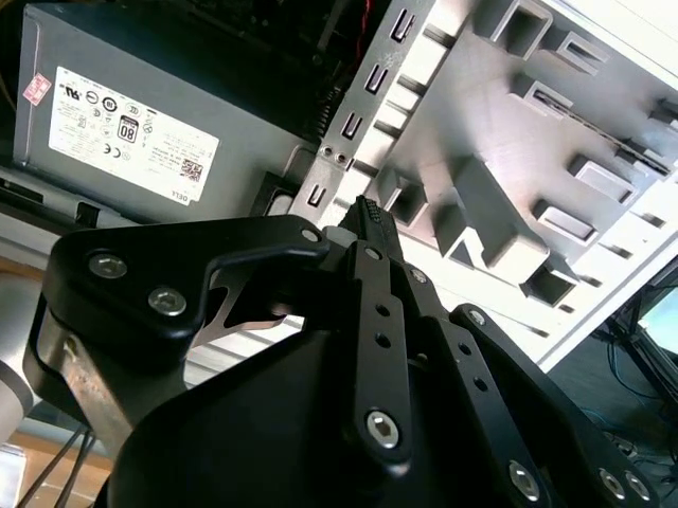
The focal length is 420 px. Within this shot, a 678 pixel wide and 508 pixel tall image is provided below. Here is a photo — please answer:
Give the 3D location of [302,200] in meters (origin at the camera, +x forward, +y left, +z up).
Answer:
(0.204, 0.017, 0.024)

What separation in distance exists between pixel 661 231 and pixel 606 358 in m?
1.430

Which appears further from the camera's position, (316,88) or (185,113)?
(316,88)

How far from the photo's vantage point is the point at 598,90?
0.324 metres

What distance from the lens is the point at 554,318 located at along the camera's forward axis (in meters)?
0.456

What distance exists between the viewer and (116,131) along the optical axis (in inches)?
7.99

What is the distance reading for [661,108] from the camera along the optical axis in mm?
329

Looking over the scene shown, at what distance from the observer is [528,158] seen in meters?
0.356

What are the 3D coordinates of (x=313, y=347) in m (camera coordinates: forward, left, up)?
(0.087, 0.005, -0.020)

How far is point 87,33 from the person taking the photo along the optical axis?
0.593 ft

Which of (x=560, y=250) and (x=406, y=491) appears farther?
(x=560, y=250)

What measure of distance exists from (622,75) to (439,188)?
0.161 metres

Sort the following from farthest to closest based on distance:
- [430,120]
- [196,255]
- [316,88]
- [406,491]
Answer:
1. [430,120]
2. [316,88]
3. [196,255]
4. [406,491]

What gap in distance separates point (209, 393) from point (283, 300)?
1.87 inches

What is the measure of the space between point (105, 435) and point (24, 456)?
1017 mm

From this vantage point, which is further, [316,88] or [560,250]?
[560,250]

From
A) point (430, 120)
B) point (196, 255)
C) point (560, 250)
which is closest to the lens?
point (196, 255)

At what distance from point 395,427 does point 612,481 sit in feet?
0.151

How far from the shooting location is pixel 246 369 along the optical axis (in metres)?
0.075

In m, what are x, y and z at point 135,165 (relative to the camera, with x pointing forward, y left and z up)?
(0.212, 0.103, 0.043)

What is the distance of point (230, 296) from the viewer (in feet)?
0.332

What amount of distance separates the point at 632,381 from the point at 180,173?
1952 millimetres

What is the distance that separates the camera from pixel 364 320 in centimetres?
9.0
